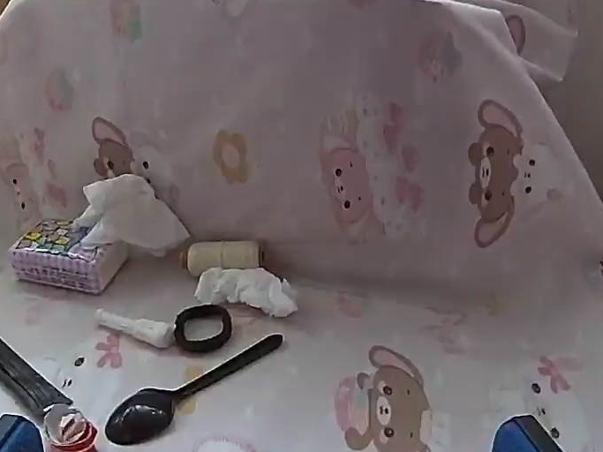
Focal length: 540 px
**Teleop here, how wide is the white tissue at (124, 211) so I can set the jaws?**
Roughly 0.064 meters.

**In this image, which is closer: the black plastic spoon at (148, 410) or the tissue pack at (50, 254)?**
The black plastic spoon.

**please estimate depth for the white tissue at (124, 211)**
Roughly 0.360 meters.

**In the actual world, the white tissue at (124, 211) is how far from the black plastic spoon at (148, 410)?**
Roughly 0.149 meters.

